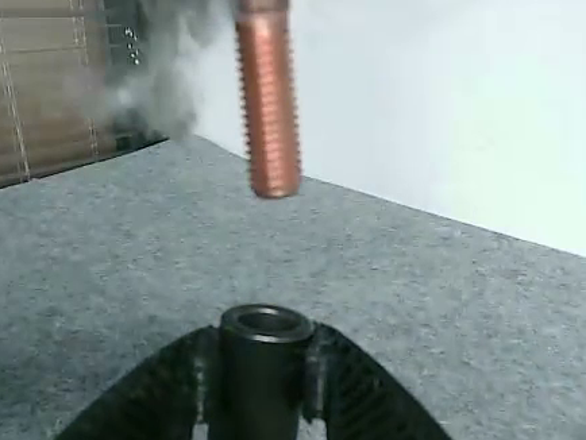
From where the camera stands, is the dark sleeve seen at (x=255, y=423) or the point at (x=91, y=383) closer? The dark sleeve seen at (x=255, y=423).
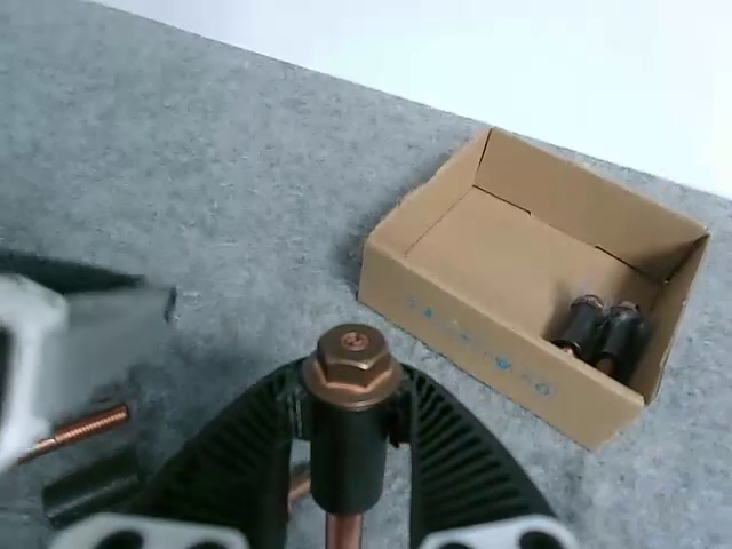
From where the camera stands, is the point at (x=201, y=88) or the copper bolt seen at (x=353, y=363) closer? The copper bolt seen at (x=353, y=363).
